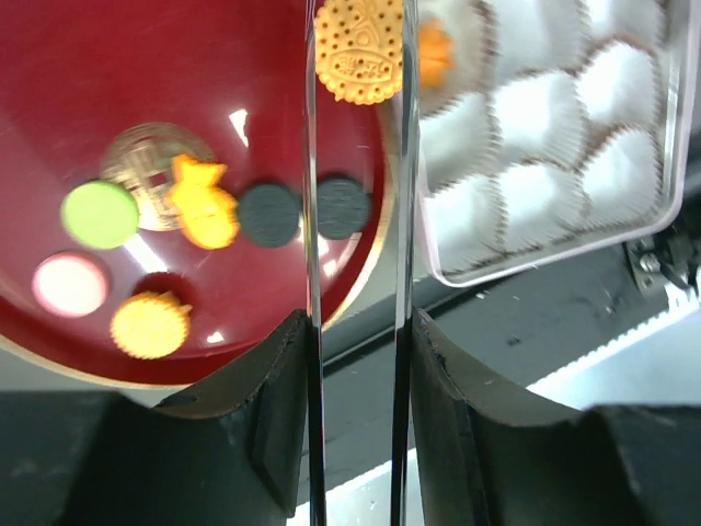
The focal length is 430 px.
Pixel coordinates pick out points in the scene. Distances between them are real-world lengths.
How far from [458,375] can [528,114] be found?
25.6cm

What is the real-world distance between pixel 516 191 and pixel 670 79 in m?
0.12

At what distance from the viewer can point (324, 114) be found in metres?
0.28

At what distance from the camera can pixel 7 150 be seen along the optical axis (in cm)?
26.2

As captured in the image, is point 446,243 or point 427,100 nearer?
point 427,100

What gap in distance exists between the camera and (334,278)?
0.33 m

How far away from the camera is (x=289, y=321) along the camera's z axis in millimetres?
133

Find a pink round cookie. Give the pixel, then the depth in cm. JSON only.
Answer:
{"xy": [69, 283], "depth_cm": 29.1}

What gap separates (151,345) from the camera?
29.8 centimetres

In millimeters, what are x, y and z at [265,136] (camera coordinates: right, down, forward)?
(-60, -84, 284)

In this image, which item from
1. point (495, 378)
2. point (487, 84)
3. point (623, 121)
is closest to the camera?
point (495, 378)

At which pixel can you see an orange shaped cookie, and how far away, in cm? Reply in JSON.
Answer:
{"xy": [203, 203], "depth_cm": 27.7}

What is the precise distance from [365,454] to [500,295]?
19.2 cm

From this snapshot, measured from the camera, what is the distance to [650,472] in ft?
0.10

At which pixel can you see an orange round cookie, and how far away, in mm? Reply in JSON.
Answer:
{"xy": [150, 324], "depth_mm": 291}

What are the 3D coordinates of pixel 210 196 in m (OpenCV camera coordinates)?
(-0.095, -0.044, 0.278)

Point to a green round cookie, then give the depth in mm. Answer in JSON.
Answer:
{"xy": [99, 214], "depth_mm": 275}

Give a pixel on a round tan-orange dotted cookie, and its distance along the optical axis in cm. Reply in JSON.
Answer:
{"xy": [358, 53], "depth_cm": 13.5}

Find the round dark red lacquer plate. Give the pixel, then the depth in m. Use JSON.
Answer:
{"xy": [219, 66], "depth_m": 0.264}

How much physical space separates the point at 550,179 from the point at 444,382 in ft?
0.85

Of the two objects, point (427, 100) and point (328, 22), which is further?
point (427, 100)

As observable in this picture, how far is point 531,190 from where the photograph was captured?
30.4cm

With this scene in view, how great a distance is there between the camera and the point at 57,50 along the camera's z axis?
0.813 feet
